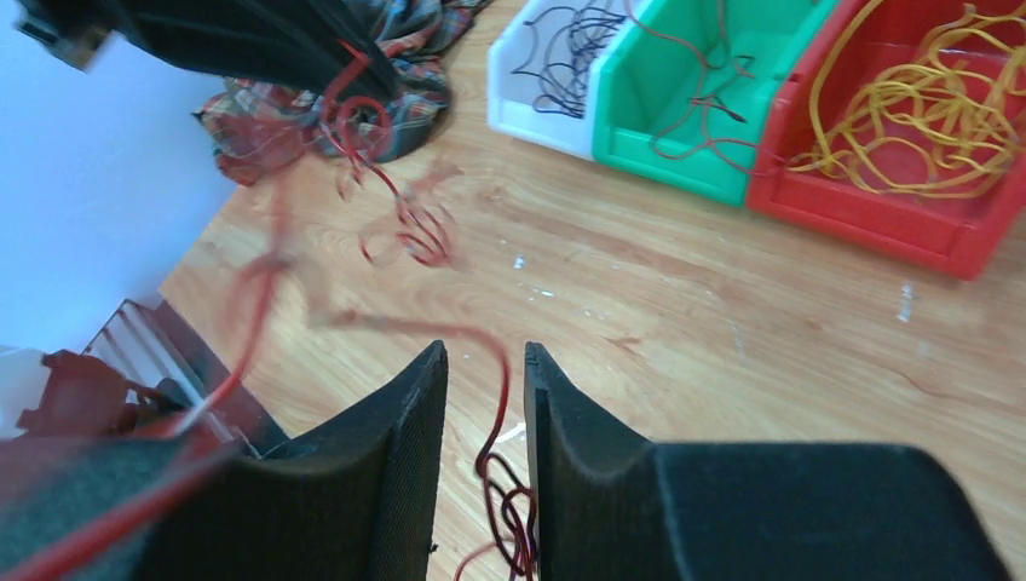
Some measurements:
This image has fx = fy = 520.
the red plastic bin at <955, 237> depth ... 25.4 cm
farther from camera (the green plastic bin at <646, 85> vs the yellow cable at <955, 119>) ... The green plastic bin
